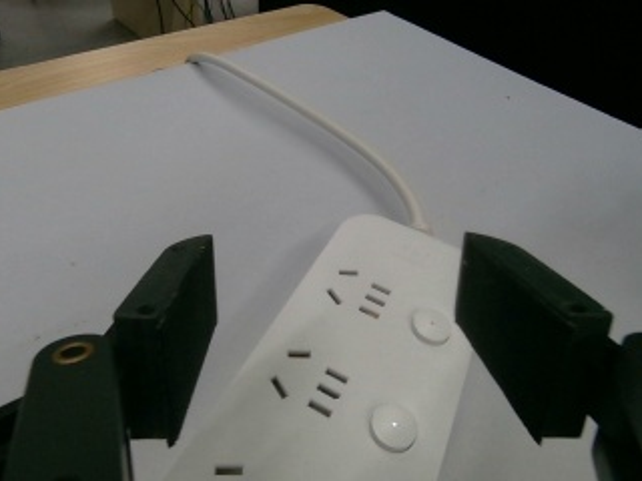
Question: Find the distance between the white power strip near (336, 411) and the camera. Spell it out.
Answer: Thirteen centimetres

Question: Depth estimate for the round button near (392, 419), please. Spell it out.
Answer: Thirteen centimetres

